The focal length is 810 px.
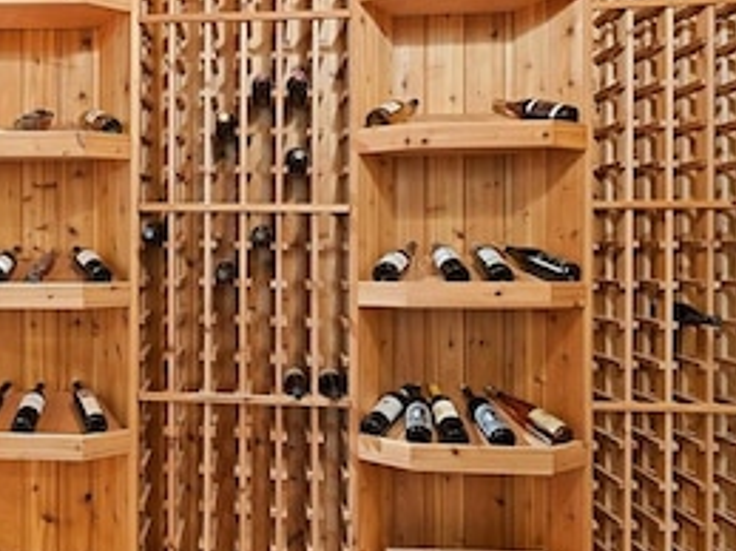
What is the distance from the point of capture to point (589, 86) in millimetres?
2729

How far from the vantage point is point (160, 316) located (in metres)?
2.74

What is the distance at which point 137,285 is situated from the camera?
2.52 metres

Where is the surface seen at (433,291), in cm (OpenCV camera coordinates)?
(17, 5, 253)

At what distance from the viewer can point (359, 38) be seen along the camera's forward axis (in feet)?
8.63

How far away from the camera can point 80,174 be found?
266 centimetres

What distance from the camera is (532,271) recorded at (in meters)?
2.74

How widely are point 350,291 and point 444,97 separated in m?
0.74

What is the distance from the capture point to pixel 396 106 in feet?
8.50

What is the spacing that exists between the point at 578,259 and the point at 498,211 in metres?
0.30

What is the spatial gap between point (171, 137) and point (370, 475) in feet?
4.17

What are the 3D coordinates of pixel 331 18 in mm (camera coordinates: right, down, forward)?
(-134, -827, 2633)

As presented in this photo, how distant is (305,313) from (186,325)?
0.41 metres

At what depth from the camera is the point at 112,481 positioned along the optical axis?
2695mm

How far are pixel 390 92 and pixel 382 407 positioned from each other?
1.03 m

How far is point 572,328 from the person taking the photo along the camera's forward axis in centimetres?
275

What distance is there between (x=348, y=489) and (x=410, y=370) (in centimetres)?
45

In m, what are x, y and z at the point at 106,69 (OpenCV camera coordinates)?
(-0.89, -0.70, 2.62)
